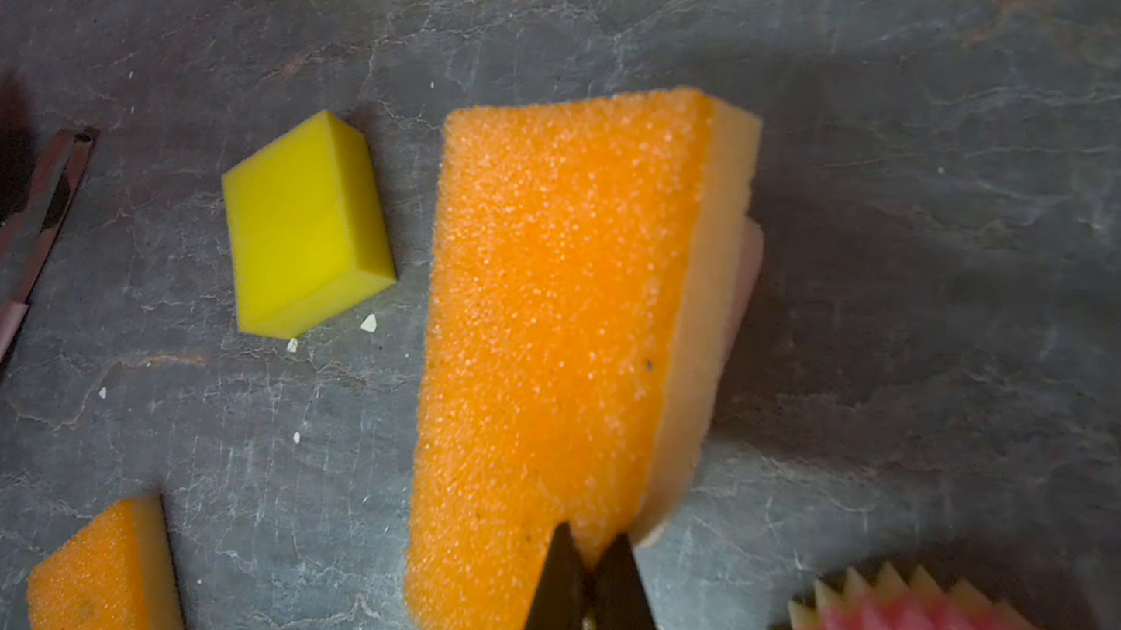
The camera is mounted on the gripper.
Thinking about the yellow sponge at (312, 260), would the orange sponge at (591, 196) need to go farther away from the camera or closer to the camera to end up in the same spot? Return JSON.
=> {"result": "farther"}
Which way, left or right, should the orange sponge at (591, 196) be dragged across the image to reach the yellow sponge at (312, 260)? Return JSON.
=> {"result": "left"}
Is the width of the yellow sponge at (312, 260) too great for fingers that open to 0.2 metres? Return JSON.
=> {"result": false}
